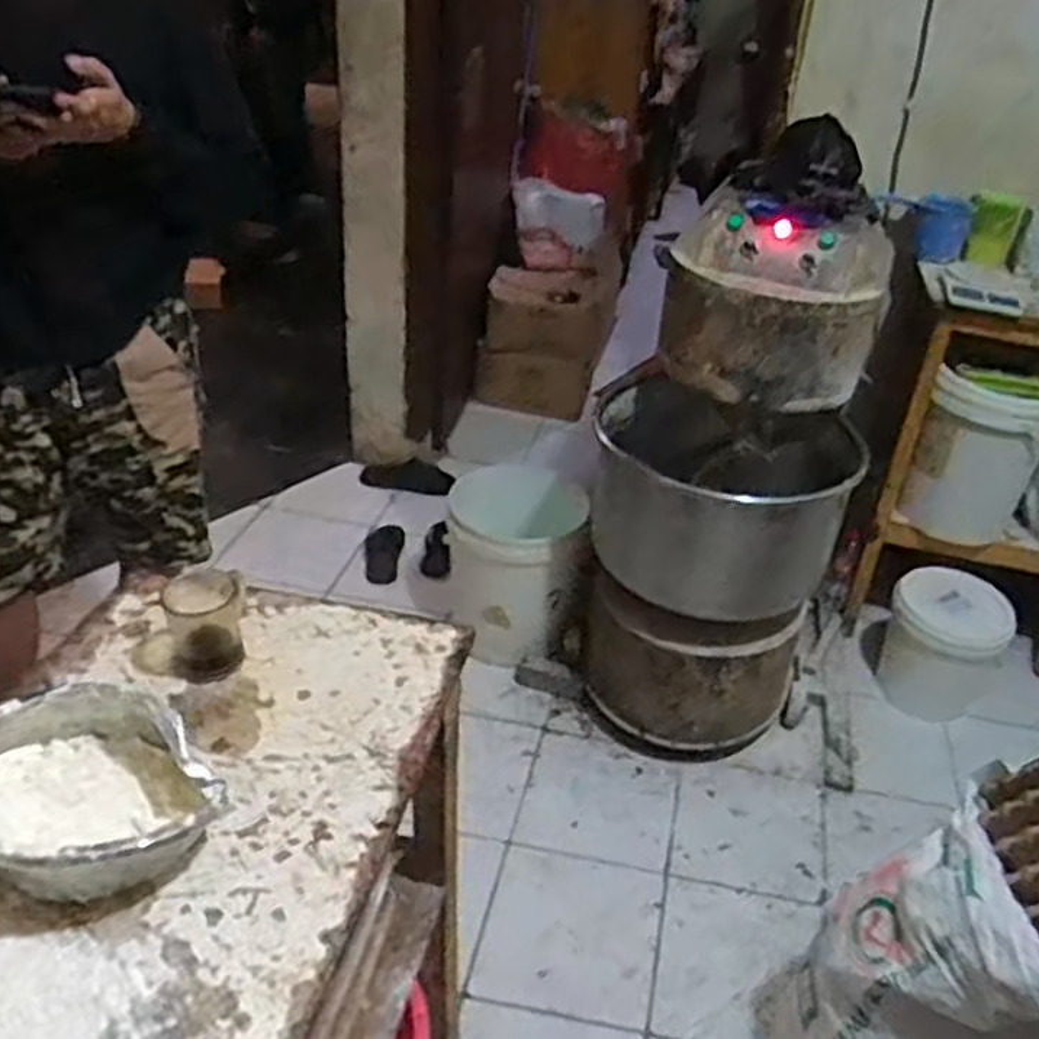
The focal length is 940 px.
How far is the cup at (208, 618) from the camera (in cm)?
93.5
